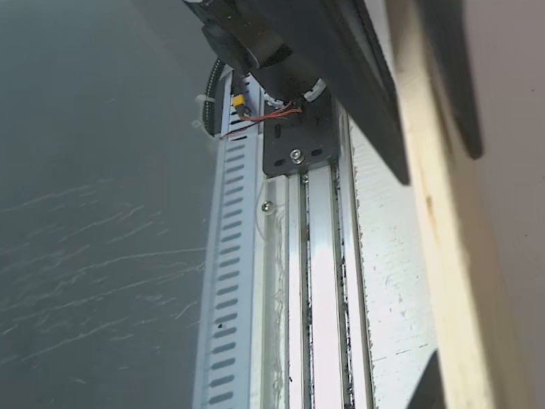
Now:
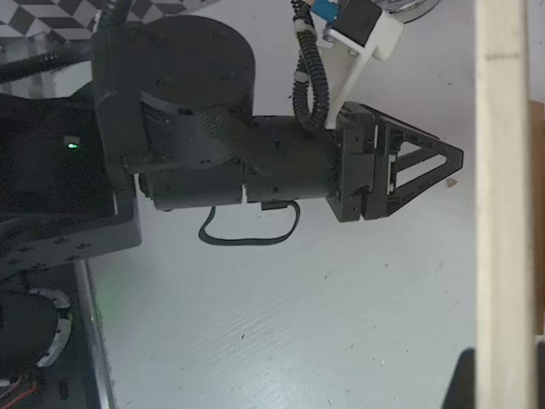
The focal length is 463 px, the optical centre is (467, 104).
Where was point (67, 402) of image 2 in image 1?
[320, 129]
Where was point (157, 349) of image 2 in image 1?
hidden
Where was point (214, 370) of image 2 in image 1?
hidden
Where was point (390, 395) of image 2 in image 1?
out of view
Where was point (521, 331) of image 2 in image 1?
moved
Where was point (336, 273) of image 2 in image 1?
[540, 90]
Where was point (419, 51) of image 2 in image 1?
out of view
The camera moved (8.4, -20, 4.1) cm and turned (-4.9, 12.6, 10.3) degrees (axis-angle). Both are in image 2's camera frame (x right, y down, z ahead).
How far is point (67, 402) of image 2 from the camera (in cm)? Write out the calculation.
Match in image 1: (320, 129)
Lens distortion: small, but non-square pixels can throw off triangulation
Estimated depth ≈ 36.6 cm
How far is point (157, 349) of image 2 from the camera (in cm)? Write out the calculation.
Match in image 1: hidden, so can't triangulate
Estimated depth ≈ 39.1 cm
